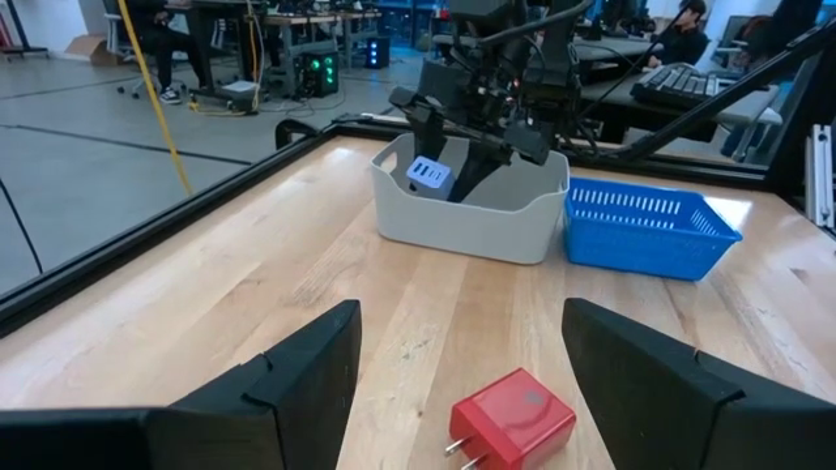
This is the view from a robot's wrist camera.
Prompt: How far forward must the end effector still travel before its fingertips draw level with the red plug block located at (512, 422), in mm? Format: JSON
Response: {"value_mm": 84}

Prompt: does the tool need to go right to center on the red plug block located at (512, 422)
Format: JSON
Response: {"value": true}

